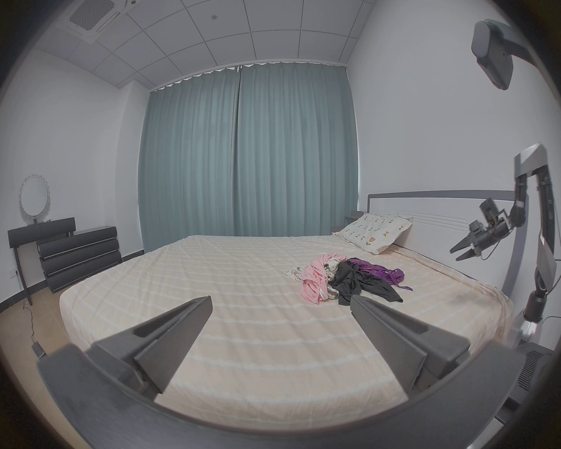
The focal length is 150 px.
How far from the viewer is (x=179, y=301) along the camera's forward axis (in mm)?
480

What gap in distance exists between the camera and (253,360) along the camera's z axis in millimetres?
283

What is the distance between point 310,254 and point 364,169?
4.409 ft

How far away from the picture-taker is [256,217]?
1.933 meters

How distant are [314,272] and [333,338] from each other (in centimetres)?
28.4

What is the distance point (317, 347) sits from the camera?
0.317 m

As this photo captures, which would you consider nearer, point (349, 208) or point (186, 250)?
point (186, 250)

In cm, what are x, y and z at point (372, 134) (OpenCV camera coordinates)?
(102.4, -99.3, 136.4)

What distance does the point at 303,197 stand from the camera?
6.185 feet

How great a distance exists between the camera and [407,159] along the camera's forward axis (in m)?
0.915

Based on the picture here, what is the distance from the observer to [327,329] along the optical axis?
0.379 meters

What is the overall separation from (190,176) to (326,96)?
2200mm

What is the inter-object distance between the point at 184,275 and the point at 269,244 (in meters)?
0.734

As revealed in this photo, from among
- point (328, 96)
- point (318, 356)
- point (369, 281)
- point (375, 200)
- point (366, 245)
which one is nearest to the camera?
point (318, 356)

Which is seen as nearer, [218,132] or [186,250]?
[186,250]

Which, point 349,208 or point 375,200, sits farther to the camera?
point 349,208

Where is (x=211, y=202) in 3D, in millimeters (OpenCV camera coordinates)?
(-904, -294, 1919)

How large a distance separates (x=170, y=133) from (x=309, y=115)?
2.049m

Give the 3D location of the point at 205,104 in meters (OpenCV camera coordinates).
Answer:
(-1.071, -1.735, 1.714)

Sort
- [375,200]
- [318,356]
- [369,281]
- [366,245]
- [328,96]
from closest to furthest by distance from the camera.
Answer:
[318,356], [369,281], [366,245], [375,200], [328,96]

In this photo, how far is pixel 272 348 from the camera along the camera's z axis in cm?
32.1

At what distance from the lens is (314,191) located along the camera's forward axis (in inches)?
73.71

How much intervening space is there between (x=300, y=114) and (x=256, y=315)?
2.185 m
